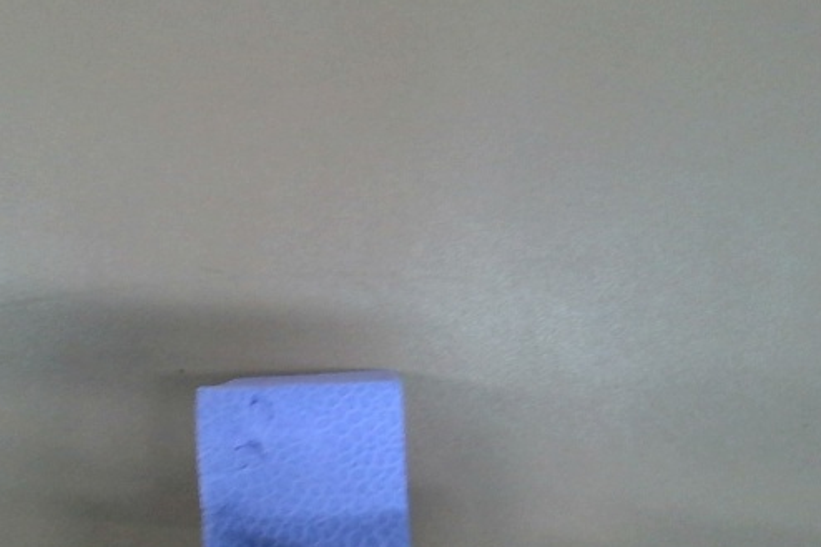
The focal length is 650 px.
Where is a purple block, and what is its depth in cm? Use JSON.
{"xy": [303, 474], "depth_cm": 18.1}
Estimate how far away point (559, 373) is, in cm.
23.9
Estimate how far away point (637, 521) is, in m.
0.237
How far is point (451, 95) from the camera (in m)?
0.241
